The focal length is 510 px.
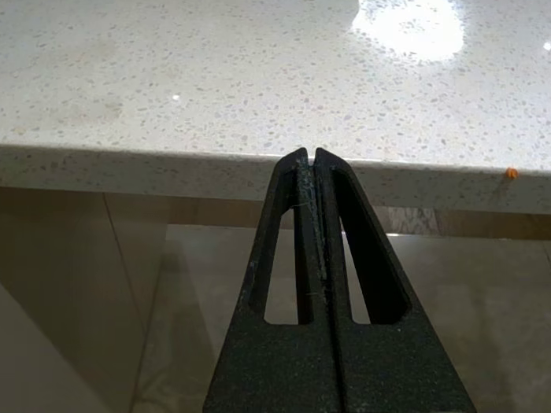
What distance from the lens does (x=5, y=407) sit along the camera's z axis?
0.443m

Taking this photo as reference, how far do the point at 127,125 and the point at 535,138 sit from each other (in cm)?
23.1

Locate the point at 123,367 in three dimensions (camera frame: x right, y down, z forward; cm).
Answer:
(-25.4, 26.8, 85.7)

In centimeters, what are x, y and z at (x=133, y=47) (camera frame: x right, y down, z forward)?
(-9.5, -10.6, 33.7)

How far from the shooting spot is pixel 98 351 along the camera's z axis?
2.309ft

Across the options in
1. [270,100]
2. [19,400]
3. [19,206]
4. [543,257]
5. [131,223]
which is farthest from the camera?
[543,257]

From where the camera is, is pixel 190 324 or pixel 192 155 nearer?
pixel 192 155

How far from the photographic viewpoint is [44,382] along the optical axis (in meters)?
0.521

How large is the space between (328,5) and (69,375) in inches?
19.37

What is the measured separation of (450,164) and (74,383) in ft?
1.750

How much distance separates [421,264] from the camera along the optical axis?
1287 mm

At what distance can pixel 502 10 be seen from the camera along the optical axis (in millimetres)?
401

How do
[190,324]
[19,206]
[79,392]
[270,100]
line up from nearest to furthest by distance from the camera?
1. [270,100]
2. [19,206]
3. [79,392]
4. [190,324]

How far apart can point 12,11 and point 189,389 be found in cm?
85.5

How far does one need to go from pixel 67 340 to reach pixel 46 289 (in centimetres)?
9.9

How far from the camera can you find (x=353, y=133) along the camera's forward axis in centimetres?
28.7

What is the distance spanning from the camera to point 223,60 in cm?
33.1

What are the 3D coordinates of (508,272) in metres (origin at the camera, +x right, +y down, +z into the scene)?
(0.579, 0.164, 1.289)

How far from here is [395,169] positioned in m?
0.274

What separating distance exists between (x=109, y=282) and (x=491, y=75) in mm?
589

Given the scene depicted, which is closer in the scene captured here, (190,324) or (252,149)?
(252,149)

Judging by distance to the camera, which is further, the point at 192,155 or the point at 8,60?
the point at 8,60

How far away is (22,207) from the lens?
434 millimetres
